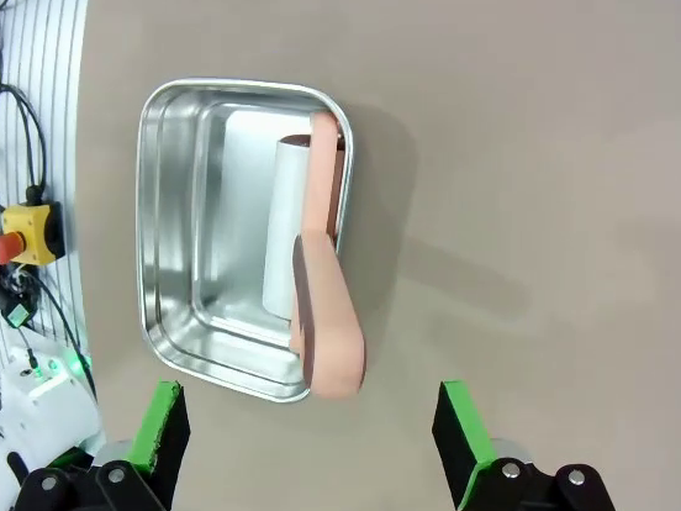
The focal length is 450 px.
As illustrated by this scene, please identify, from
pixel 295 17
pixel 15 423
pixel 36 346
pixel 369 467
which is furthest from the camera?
pixel 36 346

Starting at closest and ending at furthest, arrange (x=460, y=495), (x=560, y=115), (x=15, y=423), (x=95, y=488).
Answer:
(x=95, y=488), (x=460, y=495), (x=560, y=115), (x=15, y=423)

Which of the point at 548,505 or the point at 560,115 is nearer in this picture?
the point at 548,505

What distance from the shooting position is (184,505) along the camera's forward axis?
1.363 ft

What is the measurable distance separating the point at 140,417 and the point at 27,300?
35.7 centimetres

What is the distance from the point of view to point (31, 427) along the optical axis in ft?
1.662

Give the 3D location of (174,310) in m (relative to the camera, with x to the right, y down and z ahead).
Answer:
(-0.118, 0.039, 0.303)

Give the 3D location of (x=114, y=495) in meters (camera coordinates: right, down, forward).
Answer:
(-0.049, 0.052, 0.078)

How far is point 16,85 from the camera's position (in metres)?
0.495

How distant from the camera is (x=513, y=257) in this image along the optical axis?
0.260 metres

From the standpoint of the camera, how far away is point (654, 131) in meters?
0.214

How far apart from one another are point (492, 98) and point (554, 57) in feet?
0.151

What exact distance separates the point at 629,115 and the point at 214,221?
28.0 centimetres

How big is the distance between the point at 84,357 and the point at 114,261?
1.147ft

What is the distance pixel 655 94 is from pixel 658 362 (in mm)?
176

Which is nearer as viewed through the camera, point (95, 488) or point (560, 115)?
point (95, 488)

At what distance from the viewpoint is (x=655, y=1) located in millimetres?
190

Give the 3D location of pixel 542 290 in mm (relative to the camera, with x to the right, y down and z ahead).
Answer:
(126, 21, 261)

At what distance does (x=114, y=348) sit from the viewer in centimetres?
36.9

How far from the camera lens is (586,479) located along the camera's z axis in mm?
88

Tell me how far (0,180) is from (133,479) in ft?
2.273

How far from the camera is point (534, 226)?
25.1cm

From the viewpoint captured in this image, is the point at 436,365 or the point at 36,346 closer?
the point at 436,365
